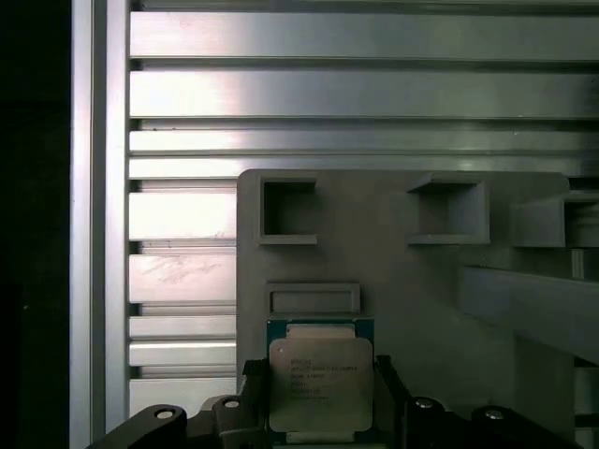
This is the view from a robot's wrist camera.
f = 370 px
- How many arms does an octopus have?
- Eight
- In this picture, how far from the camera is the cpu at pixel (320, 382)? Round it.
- about 15 centimeters
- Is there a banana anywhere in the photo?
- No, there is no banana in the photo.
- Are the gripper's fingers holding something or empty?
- The gripper's fingers are holding a square chip.
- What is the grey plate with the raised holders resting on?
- A ridged metal surface
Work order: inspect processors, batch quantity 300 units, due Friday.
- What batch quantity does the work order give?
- 300 units
